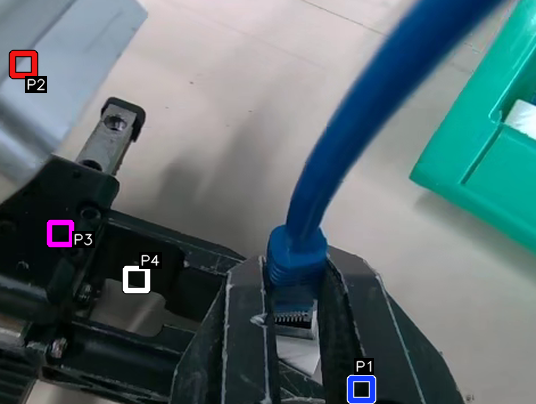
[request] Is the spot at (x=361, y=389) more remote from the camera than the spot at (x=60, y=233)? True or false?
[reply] false
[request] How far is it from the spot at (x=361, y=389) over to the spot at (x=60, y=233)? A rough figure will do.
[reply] 8 cm
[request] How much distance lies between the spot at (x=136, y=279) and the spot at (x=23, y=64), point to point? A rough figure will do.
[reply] 8 cm
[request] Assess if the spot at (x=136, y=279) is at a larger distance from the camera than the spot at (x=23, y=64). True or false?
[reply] true
